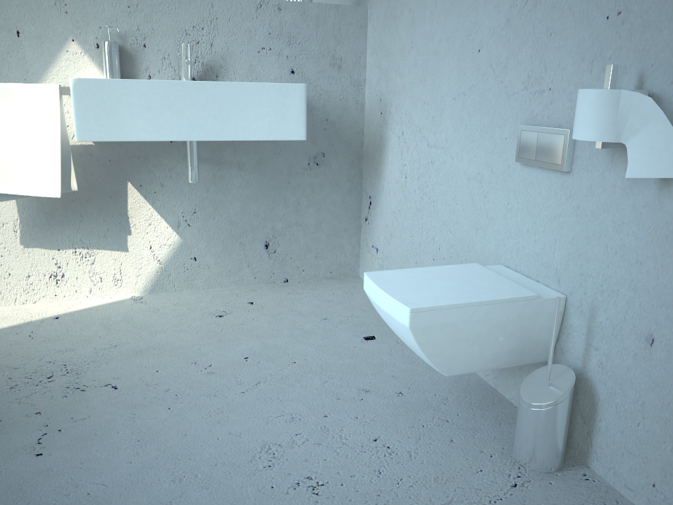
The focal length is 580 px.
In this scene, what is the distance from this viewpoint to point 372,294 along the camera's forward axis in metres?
1.50

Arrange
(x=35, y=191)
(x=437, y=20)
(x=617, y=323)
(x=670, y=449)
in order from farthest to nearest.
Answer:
(x=35, y=191)
(x=437, y=20)
(x=617, y=323)
(x=670, y=449)

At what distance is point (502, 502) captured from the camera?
1291 mm

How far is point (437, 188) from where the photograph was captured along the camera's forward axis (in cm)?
205

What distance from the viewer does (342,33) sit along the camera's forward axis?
252 centimetres

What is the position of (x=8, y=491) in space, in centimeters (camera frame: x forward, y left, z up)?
(129, 73, -53)

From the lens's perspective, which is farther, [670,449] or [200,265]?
[200,265]

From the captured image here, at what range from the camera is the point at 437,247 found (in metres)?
2.08

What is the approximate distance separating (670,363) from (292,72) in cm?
186

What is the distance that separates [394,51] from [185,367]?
143 cm

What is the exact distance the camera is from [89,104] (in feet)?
6.28

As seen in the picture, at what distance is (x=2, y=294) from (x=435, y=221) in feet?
5.71

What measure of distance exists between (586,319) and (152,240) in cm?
177

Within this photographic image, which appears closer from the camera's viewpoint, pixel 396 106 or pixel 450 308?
pixel 450 308

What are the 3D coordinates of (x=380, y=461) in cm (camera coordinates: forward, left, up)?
(142, -11, -51)

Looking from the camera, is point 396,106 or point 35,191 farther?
point 396,106

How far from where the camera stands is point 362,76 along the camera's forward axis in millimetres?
2595

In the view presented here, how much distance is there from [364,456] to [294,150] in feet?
4.95

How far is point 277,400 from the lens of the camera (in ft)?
5.56

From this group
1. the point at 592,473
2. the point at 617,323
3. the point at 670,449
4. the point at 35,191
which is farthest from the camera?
the point at 35,191

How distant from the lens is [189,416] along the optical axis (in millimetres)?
1601

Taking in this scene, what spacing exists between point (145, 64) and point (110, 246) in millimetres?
754

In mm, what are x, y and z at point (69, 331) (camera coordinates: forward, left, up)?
(2140, 979, -288)
